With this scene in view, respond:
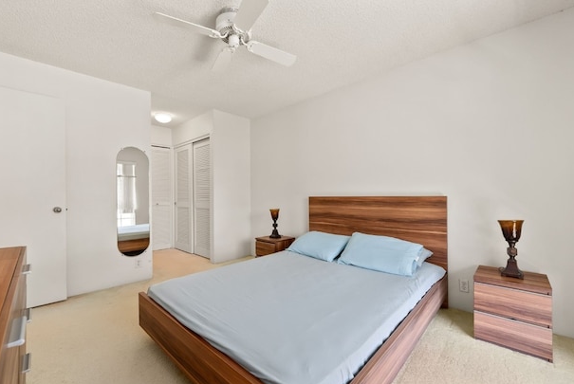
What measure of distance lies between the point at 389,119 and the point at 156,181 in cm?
439

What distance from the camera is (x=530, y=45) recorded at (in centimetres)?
207

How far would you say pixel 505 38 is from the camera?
86.1 inches

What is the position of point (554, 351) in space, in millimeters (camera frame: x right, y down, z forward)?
(1895, 1129, 1788)

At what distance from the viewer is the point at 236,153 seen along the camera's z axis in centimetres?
448

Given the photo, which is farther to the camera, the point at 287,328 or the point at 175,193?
the point at 175,193

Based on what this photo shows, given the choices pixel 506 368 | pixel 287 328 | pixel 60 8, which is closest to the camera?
pixel 287 328

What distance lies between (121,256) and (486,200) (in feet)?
13.2

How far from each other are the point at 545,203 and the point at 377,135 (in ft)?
5.16

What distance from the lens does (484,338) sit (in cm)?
189

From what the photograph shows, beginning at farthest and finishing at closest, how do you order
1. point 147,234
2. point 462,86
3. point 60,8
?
point 147,234 > point 462,86 > point 60,8

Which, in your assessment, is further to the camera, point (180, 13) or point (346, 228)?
point (346, 228)

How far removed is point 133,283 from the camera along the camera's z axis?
3.32 metres

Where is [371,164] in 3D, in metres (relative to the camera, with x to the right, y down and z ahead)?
(0.99, -0.32, 3.02)

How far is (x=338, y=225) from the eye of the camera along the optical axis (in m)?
3.21

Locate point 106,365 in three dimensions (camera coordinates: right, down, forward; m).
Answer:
(-1.21, 1.17, 1.75)

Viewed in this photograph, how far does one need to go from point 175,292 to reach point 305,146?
2549 millimetres

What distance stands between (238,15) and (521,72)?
228 centimetres

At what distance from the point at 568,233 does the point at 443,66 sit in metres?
1.75

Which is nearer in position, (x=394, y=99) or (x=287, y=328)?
(x=287, y=328)

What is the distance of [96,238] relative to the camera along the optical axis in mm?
3089

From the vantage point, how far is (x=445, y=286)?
2402 mm

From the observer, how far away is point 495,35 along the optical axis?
7.32 feet
